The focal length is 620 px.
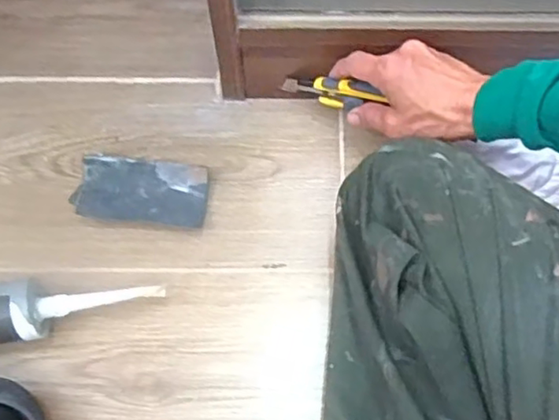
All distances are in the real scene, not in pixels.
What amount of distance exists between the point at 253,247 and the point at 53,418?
22.3 centimetres

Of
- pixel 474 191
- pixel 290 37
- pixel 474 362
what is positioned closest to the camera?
pixel 474 362

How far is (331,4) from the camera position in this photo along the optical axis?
1.798 feet

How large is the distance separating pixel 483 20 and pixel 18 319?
45.8 centimetres

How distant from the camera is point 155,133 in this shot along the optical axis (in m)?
0.61

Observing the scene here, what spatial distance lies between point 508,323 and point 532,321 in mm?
15

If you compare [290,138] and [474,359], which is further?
[290,138]

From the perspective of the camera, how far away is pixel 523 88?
1.499 feet

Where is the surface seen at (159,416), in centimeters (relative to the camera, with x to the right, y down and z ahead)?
(-10.0, 17.2, 50.3)

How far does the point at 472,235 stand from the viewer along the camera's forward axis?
42.3cm

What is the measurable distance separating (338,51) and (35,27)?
0.32 m

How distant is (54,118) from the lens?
621 millimetres

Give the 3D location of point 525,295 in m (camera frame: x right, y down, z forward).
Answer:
(0.163, 0.057, 0.402)

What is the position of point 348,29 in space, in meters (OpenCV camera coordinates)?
(0.059, -0.149, 0.543)

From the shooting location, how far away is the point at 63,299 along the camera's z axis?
1.696 feet

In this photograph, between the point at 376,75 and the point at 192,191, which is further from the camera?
the point at 192,191

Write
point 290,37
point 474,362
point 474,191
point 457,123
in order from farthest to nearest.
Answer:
1. point 290,37
2. point 457,123
3. point 474,191
4. point 474,362

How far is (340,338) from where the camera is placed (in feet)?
1.60

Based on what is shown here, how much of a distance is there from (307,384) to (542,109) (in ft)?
0.93

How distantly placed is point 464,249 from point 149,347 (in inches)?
10.92

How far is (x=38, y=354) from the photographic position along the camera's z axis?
1.728 ft

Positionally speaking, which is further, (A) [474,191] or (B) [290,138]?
(B) [290,138]

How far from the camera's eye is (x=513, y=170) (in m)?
0.57
